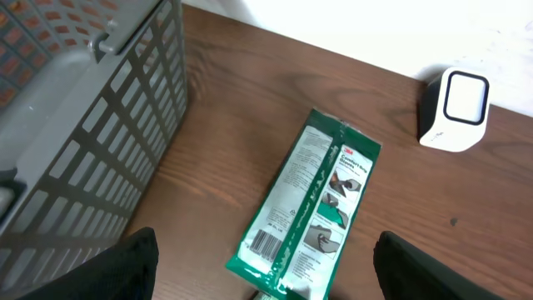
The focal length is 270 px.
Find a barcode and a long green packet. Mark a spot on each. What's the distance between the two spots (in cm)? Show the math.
Barcode: pixel (265, 246), depth: about 36.2 cm
Long green packet: pixel (289, 251), depth: about 36.5 cm
Offset across the image: about 3.4 cm
Depth offset = 36.5 - 36.2 = 0.3 cm
Straight-line distance = sqrt(offset across the image^2 + depth offset^2) = sqrt(3.4^2 + 0.3^2) = 3.4 cm
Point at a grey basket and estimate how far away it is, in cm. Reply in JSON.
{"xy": [87, 162], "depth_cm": 20.0}
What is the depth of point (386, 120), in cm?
49.9
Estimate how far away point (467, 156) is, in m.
0.491
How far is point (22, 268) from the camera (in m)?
0.170
